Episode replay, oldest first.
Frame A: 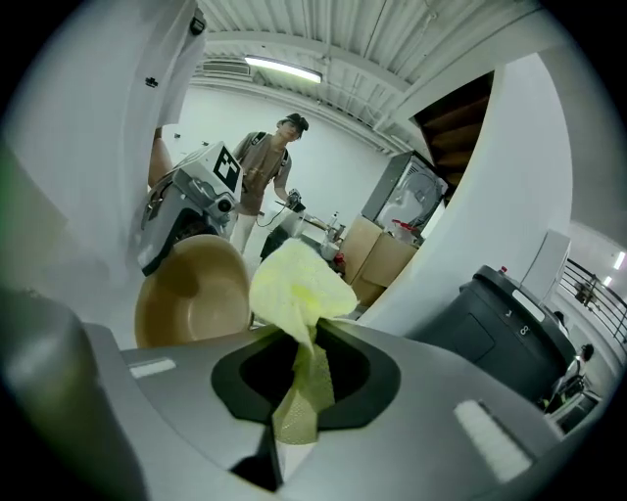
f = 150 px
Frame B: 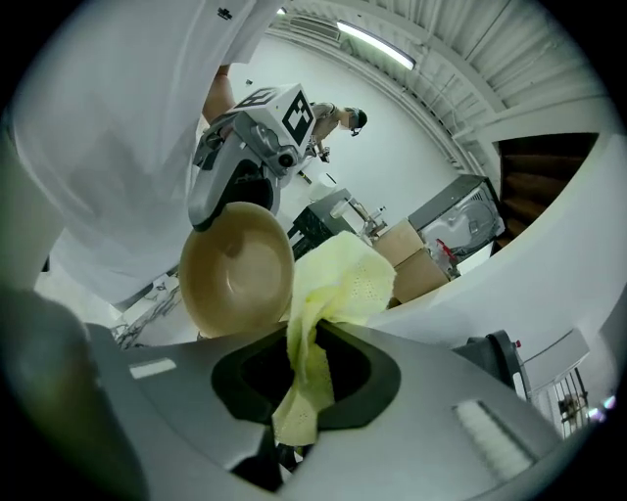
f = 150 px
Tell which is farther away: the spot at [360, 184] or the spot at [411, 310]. Probably the spot at [360, 184].
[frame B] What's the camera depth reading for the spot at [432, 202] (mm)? About 1301 mm.
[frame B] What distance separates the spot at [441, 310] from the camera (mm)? The depth is 496 mm.
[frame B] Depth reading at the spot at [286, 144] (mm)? About 153 mm.
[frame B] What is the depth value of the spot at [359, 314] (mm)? Roughly 97 mm.
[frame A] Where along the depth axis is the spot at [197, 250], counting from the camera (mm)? Depth: 106 mm.
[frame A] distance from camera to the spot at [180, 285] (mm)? The spot at [180, 285] sits about 107 mm away.
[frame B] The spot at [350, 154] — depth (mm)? Roughly 2627 mm from the viewpoint.
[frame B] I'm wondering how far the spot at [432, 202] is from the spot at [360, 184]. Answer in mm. The distance is about 1712 mm.
